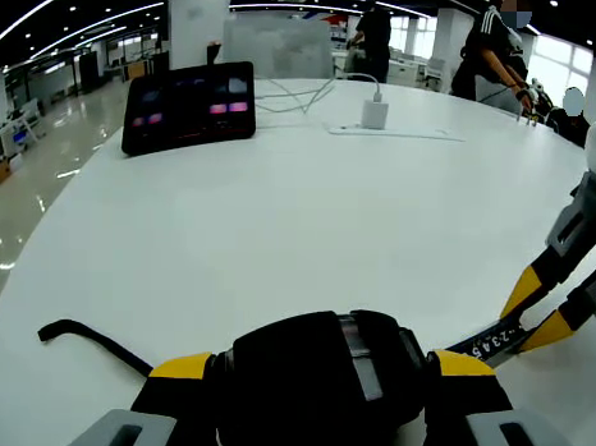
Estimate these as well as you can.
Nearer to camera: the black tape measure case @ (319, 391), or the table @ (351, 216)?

black tape measure case

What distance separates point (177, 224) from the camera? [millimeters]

252

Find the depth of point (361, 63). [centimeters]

227

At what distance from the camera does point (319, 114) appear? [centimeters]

55

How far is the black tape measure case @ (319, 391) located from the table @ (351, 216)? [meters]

0.21

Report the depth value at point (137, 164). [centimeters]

36

